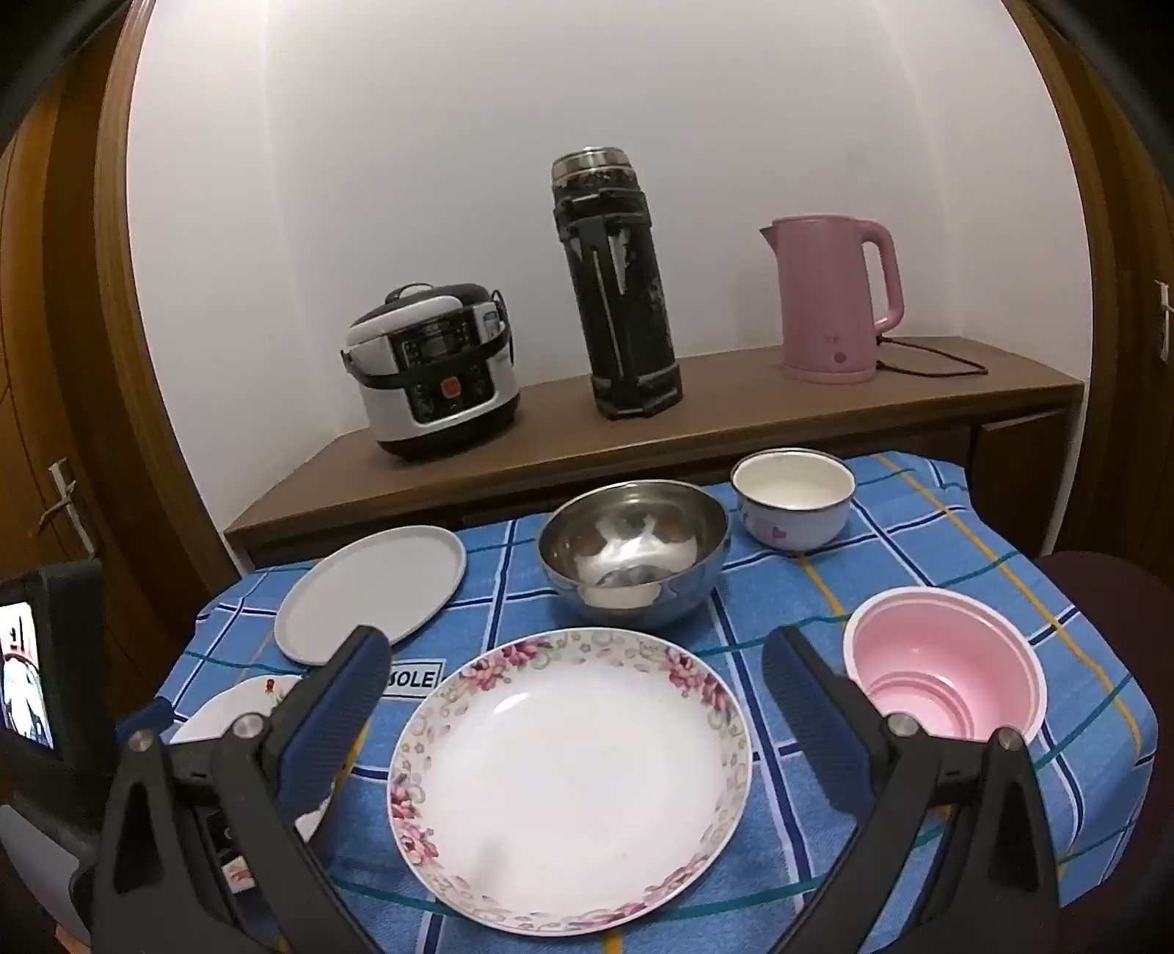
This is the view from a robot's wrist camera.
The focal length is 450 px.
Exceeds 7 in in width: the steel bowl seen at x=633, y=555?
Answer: No.
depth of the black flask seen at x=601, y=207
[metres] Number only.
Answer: 0.410
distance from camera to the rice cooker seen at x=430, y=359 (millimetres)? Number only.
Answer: 486
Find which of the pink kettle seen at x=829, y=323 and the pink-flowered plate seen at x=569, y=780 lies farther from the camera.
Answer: pink kettle
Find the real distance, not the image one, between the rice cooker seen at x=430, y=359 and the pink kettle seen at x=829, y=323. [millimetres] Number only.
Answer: 505
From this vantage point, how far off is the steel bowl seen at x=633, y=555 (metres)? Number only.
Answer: 0.322
